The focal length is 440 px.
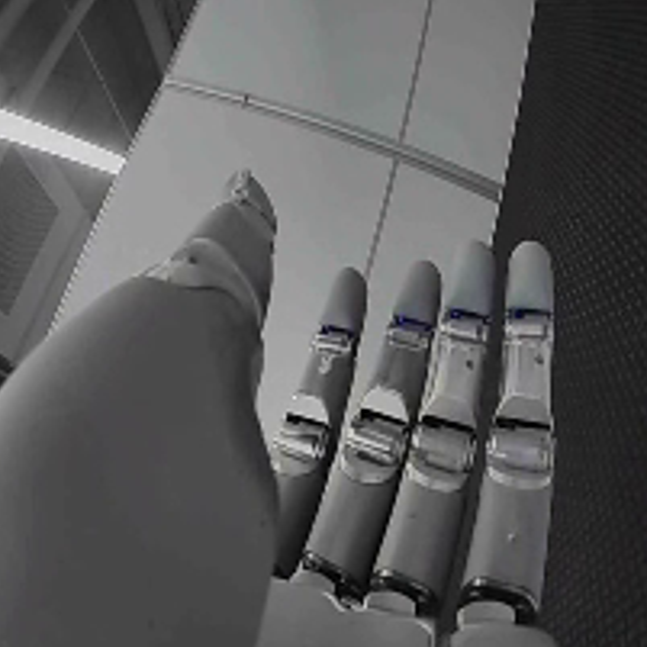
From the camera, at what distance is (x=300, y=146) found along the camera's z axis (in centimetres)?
131.0

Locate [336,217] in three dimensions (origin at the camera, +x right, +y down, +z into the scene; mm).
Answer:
(40, -239, 1239)

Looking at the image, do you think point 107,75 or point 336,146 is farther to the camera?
point 107,75

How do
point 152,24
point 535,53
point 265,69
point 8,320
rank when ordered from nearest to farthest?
point 535,53 < point 265,69 < point 8,320 < point 152,24

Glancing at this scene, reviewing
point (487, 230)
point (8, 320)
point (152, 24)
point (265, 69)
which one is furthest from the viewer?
point (152, 24)

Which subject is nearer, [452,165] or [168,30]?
[452,165]

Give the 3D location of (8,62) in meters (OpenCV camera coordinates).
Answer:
(-1.965, -1.405, 2.149)

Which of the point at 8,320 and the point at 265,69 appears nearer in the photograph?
the point at 265,69

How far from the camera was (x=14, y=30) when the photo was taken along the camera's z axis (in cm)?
212.6

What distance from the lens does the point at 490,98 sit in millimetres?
1288

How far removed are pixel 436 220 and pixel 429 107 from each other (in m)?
0.310

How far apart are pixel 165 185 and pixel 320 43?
65.6 cm

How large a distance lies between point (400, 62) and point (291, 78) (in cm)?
36.0

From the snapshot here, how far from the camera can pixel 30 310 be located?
3.026m

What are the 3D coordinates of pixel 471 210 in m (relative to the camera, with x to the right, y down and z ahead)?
(0.419, -0.246, 1.207)

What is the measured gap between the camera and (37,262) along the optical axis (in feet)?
9.813

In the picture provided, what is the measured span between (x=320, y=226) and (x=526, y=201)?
762 mm

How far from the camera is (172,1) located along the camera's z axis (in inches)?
139.14

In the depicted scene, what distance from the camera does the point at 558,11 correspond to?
1.646 feet

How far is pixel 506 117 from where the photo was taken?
4.121 ft

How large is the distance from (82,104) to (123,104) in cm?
56.5

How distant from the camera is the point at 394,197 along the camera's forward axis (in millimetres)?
1237

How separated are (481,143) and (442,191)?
0.611 ft
